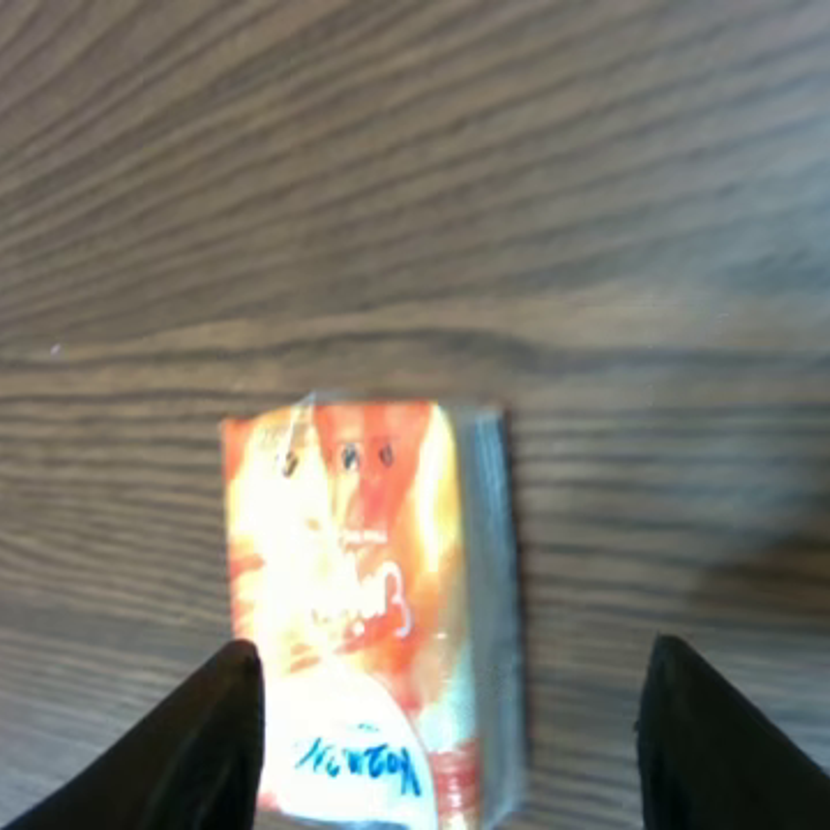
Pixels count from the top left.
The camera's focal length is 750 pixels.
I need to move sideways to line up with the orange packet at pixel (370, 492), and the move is 0.4 in left.
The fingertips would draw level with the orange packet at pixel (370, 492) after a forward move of 1.6 in.
